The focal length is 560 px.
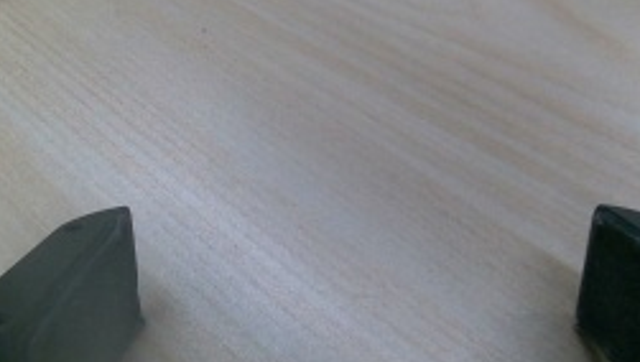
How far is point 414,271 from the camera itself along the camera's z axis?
0.106 metres

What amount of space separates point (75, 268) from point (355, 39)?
8.9 cm

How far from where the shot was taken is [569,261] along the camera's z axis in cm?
10.7

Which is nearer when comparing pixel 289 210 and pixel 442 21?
pixel 289 210

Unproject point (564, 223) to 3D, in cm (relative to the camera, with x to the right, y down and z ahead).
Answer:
(4.9, 0.9, 11.1)

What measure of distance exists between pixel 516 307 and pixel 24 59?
0.125 m

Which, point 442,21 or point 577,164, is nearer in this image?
point 577,164

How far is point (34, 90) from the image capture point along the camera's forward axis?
129 millimetres

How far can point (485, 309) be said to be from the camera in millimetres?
103

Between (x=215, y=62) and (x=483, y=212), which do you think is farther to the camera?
(x=215, y=62)

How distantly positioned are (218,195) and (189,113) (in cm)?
2.3

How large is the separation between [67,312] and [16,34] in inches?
3.88

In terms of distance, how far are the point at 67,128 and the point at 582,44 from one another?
12.2cm

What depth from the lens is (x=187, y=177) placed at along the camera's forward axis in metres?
0.117

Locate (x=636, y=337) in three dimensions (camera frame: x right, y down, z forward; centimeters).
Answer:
(4.2, 2.1, 7.3)

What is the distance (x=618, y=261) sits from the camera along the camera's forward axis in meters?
0.076

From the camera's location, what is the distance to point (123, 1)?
14.3cm

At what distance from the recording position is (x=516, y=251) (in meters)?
0.108

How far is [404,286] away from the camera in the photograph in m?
0.105

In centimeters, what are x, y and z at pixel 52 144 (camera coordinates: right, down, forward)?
(-5.9, -0.8, 12.1)
